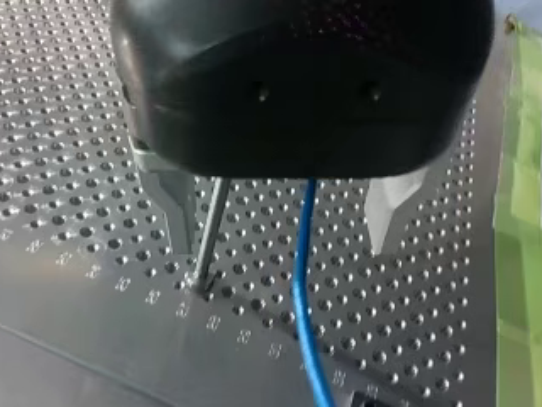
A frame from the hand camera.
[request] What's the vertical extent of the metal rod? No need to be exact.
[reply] It stands 88 mm high.
